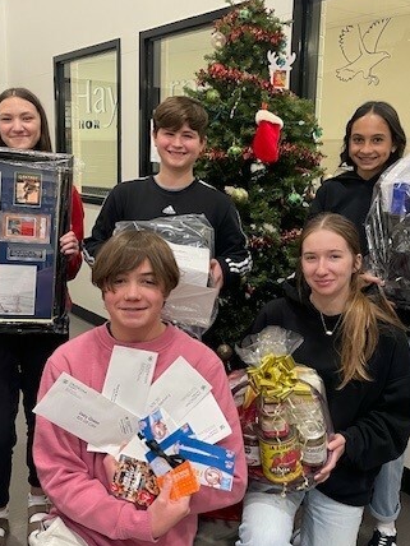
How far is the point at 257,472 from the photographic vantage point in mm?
1696

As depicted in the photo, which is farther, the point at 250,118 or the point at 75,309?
the point at 75,309

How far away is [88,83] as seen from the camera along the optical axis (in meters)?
4.93

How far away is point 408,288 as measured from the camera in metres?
1.80

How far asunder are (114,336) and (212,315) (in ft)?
1.90

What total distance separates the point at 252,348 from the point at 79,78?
3.95 m

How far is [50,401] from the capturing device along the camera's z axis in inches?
53.7

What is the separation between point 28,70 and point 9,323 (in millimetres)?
4449

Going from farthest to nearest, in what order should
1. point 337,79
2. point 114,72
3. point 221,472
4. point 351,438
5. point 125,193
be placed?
point 114,72 > point 337,79 > point 125,193 > point 351,438 > point 221,472

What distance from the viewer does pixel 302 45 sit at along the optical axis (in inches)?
116

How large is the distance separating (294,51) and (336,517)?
84.7 inches

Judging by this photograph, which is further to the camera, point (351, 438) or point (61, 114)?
point (61, 114)

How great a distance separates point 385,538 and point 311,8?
2.37 m

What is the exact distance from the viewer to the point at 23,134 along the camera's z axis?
6.54 ft

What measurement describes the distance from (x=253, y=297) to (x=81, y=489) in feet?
4.17

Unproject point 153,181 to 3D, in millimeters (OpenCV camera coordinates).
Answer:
(-183, -326, 2143)

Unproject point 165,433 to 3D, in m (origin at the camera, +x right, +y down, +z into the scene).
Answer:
(-0.09, 0.37, 1.37)

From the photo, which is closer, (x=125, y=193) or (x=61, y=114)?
(x=125, y=193)

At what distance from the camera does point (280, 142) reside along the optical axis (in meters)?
2.43

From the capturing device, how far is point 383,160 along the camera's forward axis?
2144 mm

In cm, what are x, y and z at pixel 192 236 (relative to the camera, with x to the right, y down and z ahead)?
(-4, -12, 197)

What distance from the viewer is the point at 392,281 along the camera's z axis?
183cm

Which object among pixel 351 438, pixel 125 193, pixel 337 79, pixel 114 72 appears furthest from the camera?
pixel 114 72
